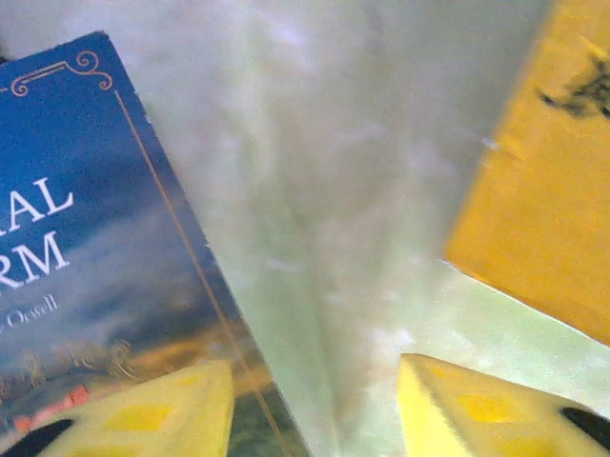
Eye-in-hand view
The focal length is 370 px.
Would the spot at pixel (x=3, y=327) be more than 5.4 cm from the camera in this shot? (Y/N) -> Y
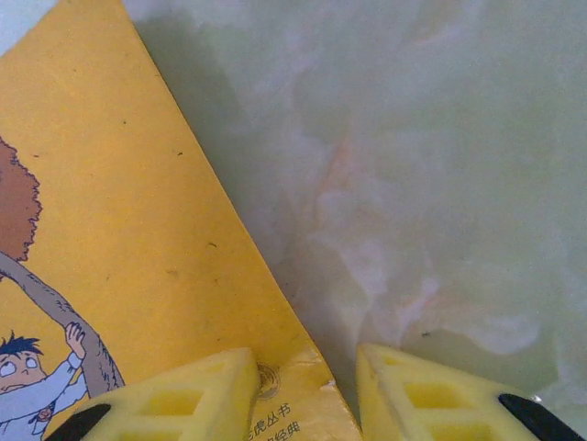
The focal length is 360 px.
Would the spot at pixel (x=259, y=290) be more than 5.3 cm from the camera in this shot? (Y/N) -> Y
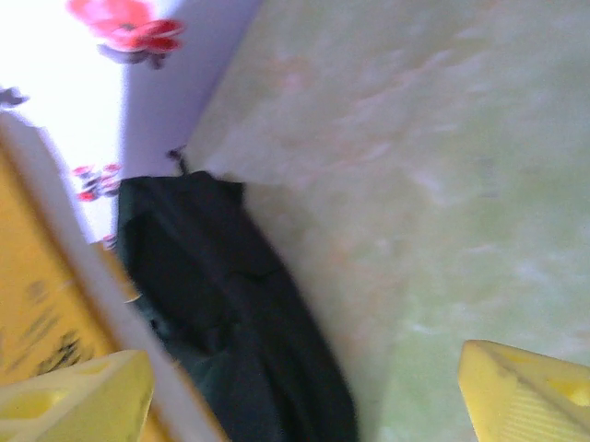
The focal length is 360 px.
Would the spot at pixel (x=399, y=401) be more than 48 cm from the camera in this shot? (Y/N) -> N
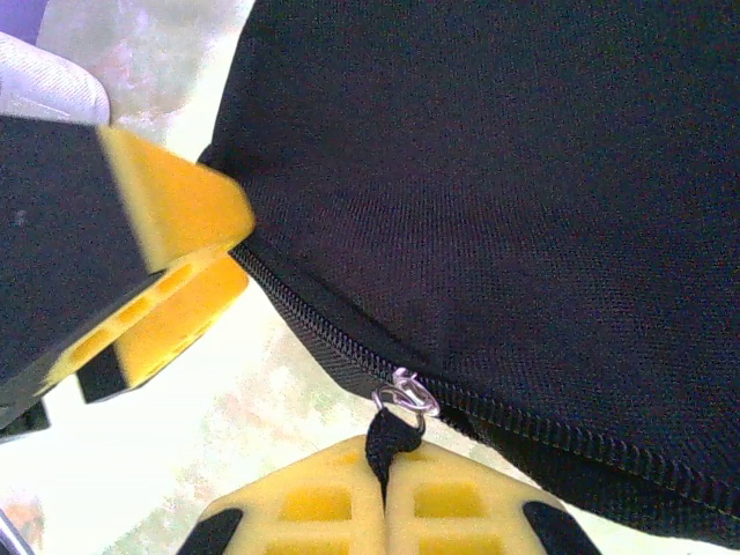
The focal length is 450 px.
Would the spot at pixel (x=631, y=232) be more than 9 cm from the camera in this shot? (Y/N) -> Y
